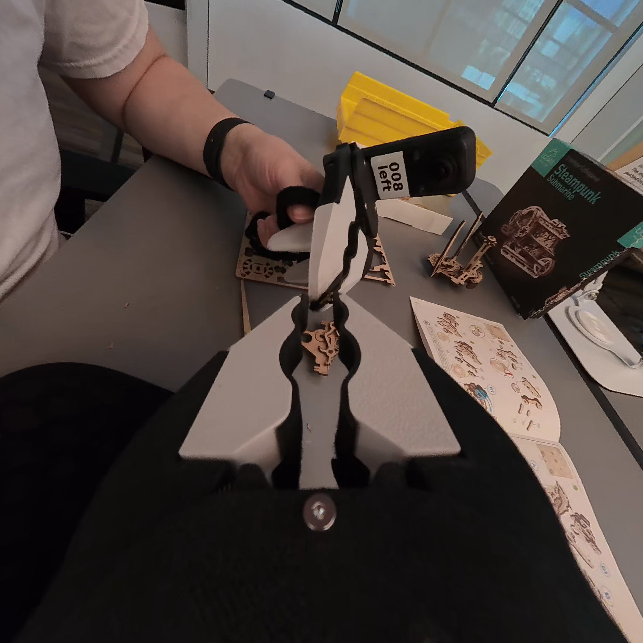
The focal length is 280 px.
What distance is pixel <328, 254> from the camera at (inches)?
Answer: 6.3 inches
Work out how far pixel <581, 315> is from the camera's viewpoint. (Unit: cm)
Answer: 43.3 centimeters
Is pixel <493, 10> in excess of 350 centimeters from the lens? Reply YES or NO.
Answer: NO
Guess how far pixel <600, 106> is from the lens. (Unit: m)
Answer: 2.428 meters
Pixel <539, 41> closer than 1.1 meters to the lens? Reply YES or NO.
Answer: NO
